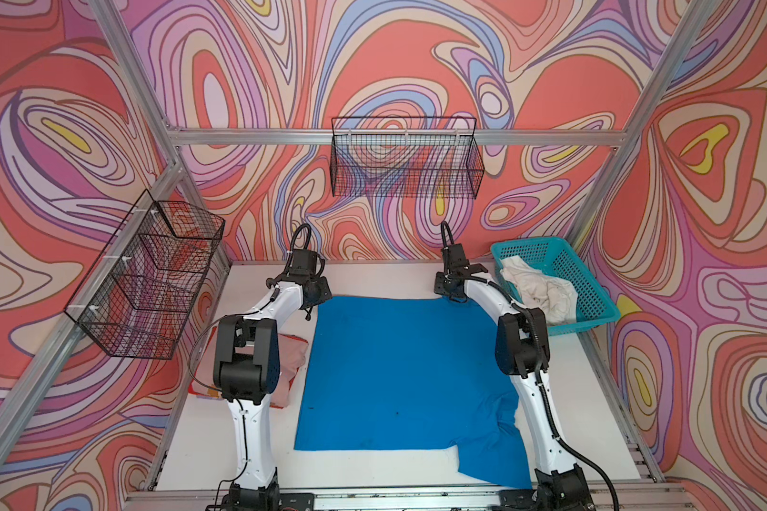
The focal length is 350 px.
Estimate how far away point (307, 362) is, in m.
0.98
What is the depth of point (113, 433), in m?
0.74
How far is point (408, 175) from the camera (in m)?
1.05
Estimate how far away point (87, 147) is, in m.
0.68
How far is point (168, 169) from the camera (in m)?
0.94
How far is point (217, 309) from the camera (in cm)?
112.2
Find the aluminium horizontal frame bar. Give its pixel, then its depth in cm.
(330, 137), 89.3 cm
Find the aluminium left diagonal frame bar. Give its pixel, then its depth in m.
(48, 378), 0.564 m
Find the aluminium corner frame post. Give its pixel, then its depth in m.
(195, 188), 1.030 m
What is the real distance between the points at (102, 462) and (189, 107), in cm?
83.0
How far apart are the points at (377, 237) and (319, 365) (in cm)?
49.3
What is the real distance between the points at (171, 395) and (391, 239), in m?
0.82
